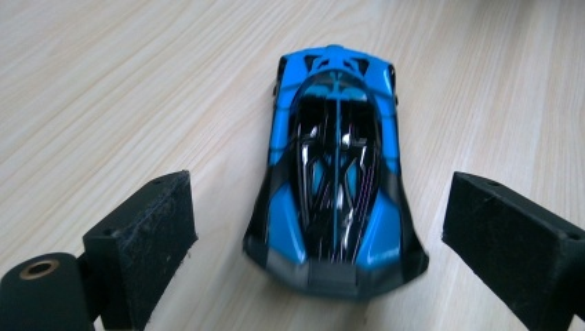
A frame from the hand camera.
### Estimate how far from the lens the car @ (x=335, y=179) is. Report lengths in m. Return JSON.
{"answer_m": 0.126}

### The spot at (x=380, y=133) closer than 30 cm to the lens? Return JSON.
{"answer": true}

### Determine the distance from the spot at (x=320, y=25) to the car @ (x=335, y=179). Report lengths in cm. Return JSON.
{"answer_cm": 15.1}

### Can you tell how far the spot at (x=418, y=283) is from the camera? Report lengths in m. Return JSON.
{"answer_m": 0.134}

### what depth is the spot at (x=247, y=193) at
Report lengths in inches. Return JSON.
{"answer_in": 6.2}

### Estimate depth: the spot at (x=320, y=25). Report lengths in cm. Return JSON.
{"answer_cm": 22.6}

